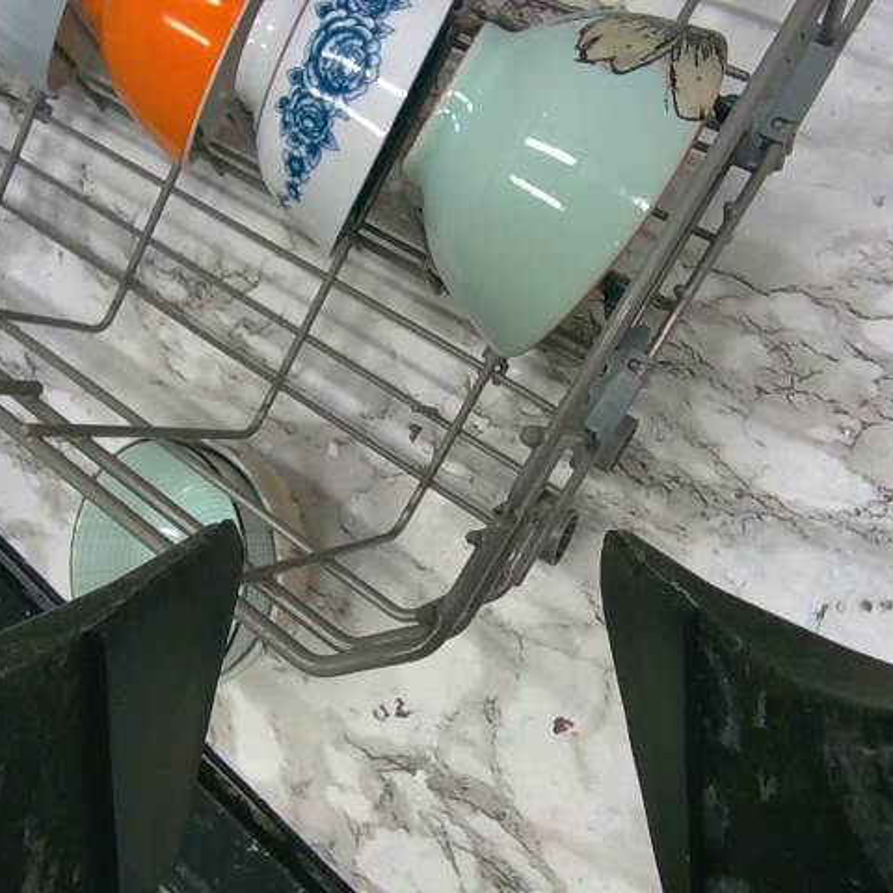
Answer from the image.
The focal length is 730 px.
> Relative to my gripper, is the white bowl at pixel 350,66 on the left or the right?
Left.
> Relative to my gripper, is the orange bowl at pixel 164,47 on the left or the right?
Left.
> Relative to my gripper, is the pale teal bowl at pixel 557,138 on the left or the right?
Right.
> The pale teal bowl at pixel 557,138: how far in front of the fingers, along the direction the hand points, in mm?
112 mm.
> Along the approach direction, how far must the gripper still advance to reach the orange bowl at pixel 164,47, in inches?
8.0 in.
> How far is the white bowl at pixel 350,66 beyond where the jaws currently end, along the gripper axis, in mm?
154 mm.
